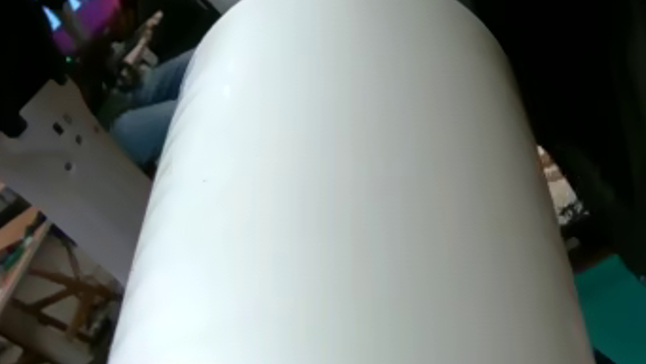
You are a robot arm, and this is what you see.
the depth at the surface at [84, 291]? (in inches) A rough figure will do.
95 in

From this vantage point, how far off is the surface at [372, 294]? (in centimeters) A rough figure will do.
6 cm

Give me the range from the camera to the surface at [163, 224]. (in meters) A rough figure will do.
0.08 m

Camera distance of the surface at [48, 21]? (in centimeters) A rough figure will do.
36 cm

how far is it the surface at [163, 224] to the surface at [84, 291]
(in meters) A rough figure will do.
2.54 m

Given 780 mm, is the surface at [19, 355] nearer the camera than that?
nope

